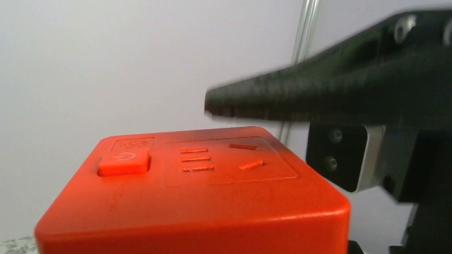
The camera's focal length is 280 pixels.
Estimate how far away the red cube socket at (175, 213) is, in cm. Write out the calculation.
Physical size ~ 5.7 cm
Opposite edges: (45, 213), (349, 213)
Apparent size = 349 - 45 = 304 px
Distance = focal length * physical size / apparent size = 280 * 5.7 / 304 = 5.2 cm
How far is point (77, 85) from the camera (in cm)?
49.9
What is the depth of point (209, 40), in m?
0.612
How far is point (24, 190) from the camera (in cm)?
51.0
